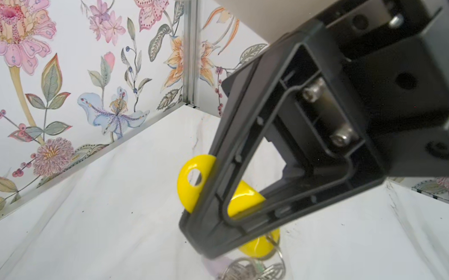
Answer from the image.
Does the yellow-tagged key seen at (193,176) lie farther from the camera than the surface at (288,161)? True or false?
false

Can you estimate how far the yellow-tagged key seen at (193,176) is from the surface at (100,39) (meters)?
0.582 m

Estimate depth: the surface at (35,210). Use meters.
0.494 m

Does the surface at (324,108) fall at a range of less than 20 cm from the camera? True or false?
true

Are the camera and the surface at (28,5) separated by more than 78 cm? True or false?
false

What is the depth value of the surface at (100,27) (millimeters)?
584 mm

